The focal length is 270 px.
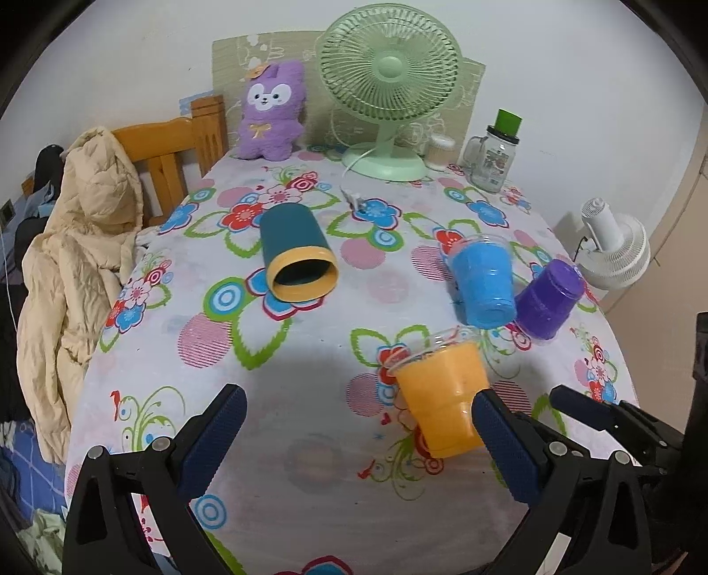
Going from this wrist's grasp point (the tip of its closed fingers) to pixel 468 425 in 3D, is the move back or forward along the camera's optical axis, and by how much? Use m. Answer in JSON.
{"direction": "forward", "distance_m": 0.024}

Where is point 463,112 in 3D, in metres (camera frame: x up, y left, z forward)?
(0.461, -0.249, 0.478)

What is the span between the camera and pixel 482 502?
162 millimetres

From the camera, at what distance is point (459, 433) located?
15.6cm

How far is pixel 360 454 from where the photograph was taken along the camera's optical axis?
0.606ft

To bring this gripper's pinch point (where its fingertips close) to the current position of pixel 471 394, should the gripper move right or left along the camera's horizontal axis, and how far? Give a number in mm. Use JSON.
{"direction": "right", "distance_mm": 75}

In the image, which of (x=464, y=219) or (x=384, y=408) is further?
(x=464, y=219)

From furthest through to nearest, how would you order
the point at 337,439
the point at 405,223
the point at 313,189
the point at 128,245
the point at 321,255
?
the point at 128,245
the point at 313,189
the point at 405,223
the point at 321,255
the point at 337,439

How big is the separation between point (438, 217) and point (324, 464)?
14.68 inches

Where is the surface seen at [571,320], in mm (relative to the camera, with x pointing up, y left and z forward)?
(-16, -308, 300)

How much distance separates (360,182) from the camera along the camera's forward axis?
443mm

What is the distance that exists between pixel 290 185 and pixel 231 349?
1.015 feet

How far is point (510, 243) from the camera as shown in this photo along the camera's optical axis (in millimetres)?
388

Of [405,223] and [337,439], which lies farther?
[405,223]

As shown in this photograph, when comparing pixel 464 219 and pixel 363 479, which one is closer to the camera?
pixel 363 479

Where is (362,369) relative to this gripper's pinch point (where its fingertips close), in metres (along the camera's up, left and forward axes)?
(-0.018, -0.005, 0.099)

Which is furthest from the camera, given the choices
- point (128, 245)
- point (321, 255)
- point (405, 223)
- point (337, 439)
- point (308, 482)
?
point (128, 245)

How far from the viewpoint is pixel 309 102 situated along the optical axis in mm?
467

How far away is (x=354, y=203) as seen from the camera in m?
0.378

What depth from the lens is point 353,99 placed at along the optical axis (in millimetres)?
325

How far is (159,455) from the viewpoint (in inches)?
2.24

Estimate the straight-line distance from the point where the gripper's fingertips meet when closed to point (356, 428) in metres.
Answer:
0.089

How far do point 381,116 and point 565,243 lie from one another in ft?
2.829

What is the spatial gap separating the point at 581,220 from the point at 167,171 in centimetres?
131.1

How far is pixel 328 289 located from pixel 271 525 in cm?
21.9

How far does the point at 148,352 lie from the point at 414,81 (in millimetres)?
476

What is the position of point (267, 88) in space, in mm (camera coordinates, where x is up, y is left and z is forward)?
(431, 175, 379)
